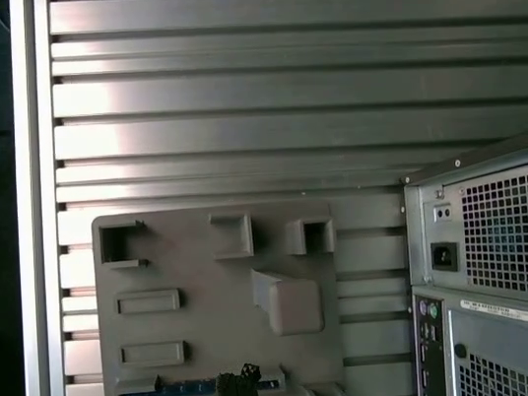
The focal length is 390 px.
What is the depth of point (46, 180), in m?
0.361
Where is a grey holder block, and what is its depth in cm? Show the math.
Location: (290, 300)
Endpoints: (285, 276), (290, 334)
Span in the image = sqrt((290 - 285)^2 + (334 - 276)^2) = 58 px
Actual span: about 3.2 cm
Distance from the camera = focal length * actual span / span in the image = 390 * 3.2 / 58 = 21.5 cm
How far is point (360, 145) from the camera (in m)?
0.367
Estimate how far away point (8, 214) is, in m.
1.177
